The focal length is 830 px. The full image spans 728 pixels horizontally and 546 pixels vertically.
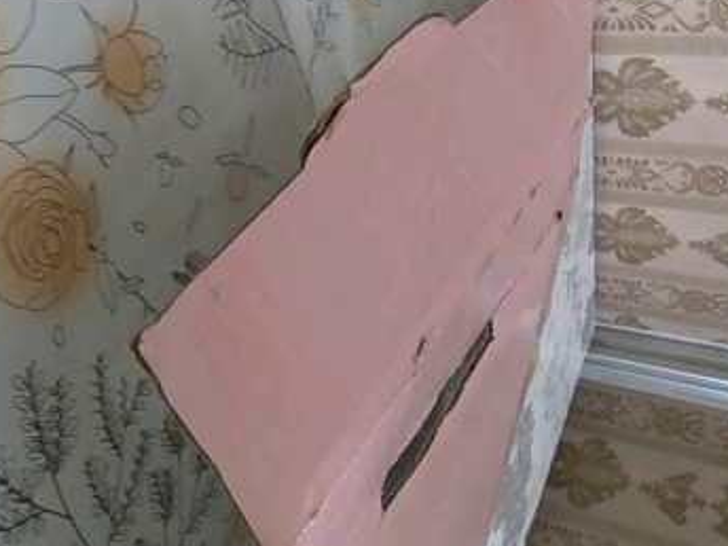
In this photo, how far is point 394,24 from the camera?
26.8cm

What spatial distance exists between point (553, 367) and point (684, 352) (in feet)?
0.676

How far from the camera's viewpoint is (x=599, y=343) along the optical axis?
789 mm

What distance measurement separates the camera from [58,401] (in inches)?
6.08

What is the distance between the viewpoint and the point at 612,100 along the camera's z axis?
1.949 feet

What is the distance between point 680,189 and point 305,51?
1.581 feet

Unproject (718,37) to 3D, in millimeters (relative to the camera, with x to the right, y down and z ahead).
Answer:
(211, -141, 532)

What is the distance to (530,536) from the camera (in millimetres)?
721

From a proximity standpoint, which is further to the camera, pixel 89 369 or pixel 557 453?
pixel 557 453

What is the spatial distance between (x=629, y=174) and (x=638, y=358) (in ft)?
0.681

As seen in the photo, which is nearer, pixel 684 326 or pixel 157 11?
pixel 157 11

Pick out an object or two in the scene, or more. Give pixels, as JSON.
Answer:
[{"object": "pink cardboard", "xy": [415, 290]}]

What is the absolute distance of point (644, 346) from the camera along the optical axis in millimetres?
779

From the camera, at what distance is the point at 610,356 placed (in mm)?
783

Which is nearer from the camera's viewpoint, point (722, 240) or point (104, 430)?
point (104, 430)

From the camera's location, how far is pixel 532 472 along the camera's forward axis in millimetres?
627

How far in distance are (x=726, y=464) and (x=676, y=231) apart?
0.212m

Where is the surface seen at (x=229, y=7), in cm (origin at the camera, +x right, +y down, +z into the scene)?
(-3.0, -6.0, 18.6)
